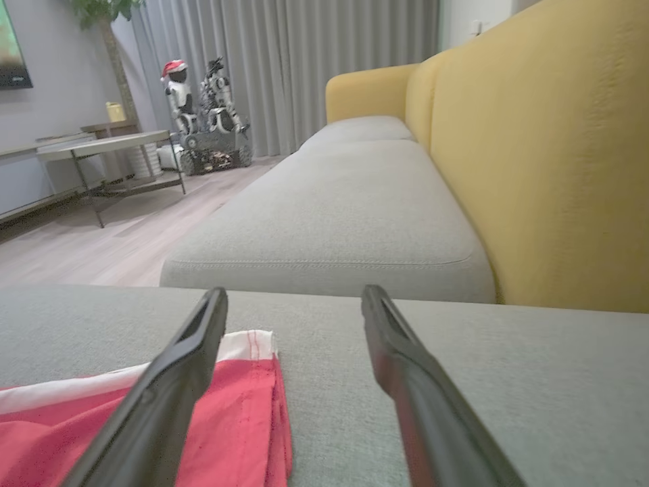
Input: Checking: how far is the point at 231,128 from my camera right now, in feet? Answer in JSON.
Output: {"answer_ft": 10.7}
Input: So how far away from us is the point at 622,396 in this picture, in feet? Answer in JSON.
Output: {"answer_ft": 0.7}
Input: how far between the low table at 107,146 and the point at 362,74
(in feet) Answer in JSON.
Output: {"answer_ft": 6.1}
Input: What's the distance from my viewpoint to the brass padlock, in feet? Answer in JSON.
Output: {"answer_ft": null}
